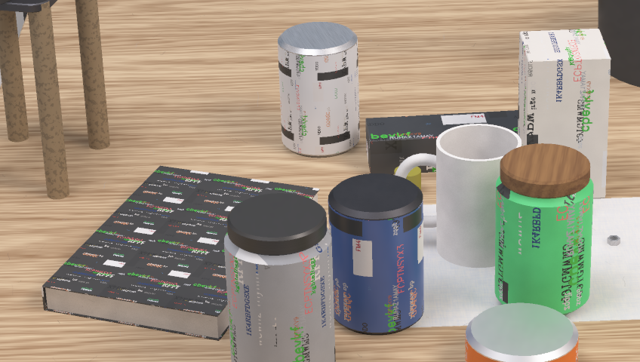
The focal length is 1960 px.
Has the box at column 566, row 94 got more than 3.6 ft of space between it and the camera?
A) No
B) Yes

B)

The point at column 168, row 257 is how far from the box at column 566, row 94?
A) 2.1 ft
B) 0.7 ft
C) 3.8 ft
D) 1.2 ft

D)

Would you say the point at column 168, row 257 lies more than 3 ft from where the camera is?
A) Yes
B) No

A)

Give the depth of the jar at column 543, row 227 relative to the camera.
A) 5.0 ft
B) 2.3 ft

A)

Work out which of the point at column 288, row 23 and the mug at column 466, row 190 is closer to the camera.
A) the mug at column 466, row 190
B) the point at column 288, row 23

A)

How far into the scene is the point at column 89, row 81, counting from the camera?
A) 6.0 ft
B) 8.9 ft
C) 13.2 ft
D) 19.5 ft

A)

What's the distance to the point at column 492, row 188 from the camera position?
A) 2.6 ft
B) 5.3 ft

B)

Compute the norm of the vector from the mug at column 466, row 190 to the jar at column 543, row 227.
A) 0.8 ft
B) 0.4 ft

B)

